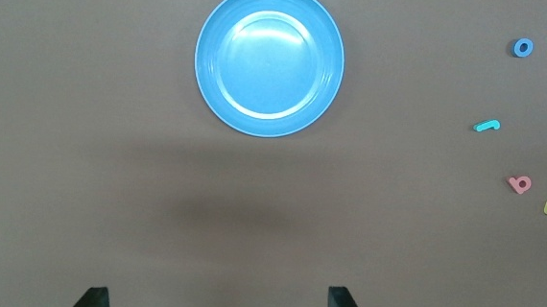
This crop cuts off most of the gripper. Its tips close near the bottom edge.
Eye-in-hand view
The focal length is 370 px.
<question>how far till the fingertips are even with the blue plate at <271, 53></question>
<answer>Along the gripper's pointing direction, the blue plate at <271, 53> lies ahead of the fingertips by 357 millimetres.</answer>
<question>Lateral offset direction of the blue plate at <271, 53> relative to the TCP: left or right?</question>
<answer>To center on the blue plate at <271, 53>, the arm must translate right.</answer>
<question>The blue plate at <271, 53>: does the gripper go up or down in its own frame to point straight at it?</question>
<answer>In the gripper frame, pointing straight at the blue plate at <271, 53> requires the gripper to move up.</answer>
